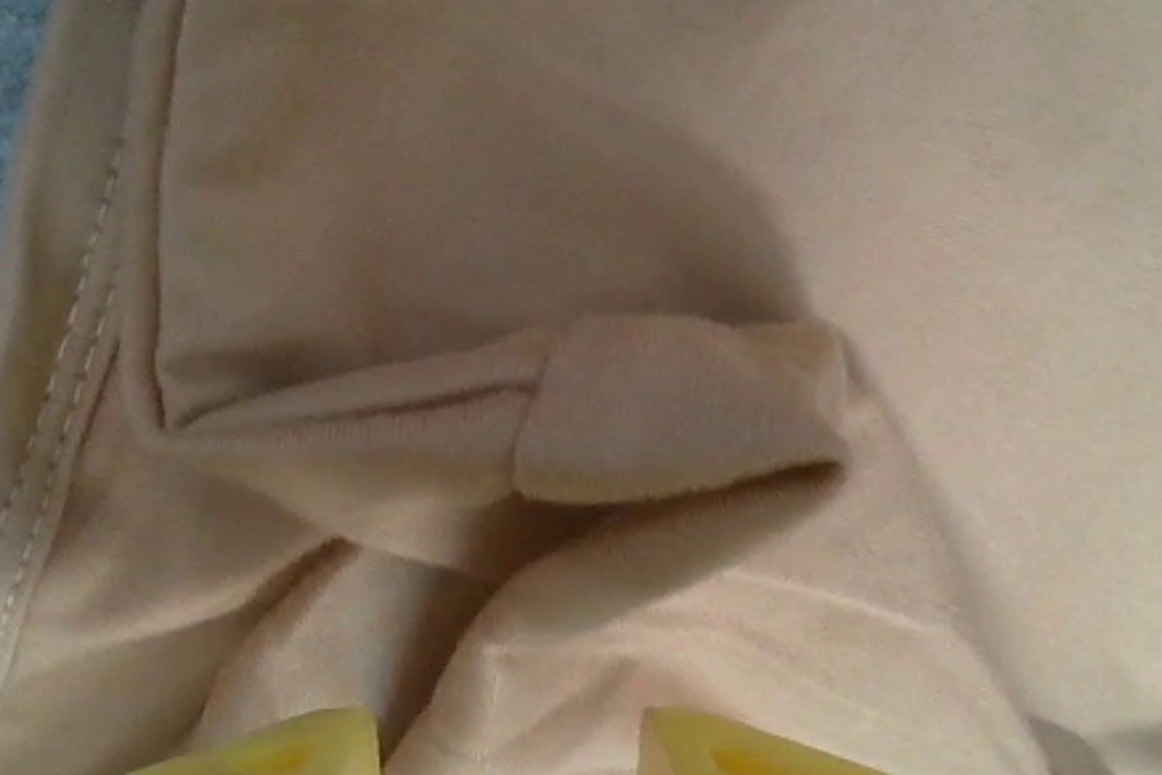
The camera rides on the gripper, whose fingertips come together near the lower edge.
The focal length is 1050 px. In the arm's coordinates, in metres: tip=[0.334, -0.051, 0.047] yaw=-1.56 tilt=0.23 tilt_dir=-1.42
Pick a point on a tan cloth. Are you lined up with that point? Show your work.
Tan cloth: at (561, 75)
Spot straight below the gripper: (471, 651)
Gap right in the picture ≈ 0.012 m
Gap up in the picture ≈ 0.057 m
Picture right, in the arm's axes = (cos(yaw), sin(yaw)) = (cos(-1.56), sin(-1.56)) = (0.011, -1.000)
Picture up, in the arm's axes = (-sin(yaw), cos(yaw)) = (1.000, 0.011)
Move = gap right · picture right + gap up · picture up = 0.012 · (0.011, -1.000) + 0.057 · (1.000, 0.011) = (0.057, -0.011) m
Target = tip + move = (0.334, -0.051) + (0.057, -0.011) = (0.391, -0.062) m
Length of the move = √(0.057² + (-0.011)²) = 0.058 m
Lined up (within 0.02 m)? 0.058 ≥ 0.02, so no
